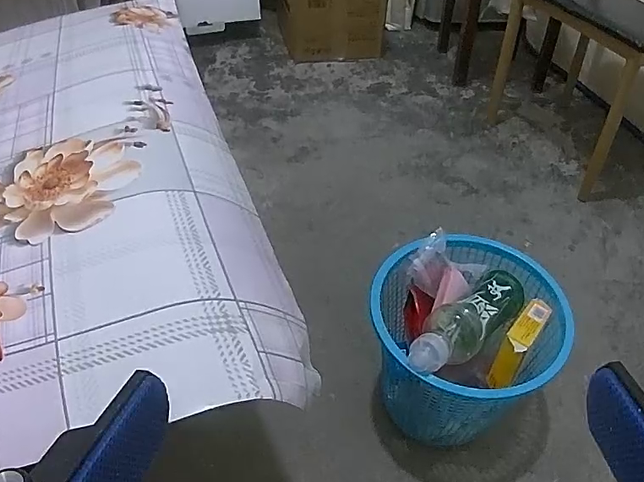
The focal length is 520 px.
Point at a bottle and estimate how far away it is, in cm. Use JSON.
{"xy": [461, 327], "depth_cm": 56.4}
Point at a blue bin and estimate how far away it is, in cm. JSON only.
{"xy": [433, 410], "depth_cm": 59.3}
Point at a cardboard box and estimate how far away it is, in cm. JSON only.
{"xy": [330, 18], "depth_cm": 146.7}
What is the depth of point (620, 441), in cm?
9.0
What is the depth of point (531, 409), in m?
0.747
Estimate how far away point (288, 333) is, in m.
0.273
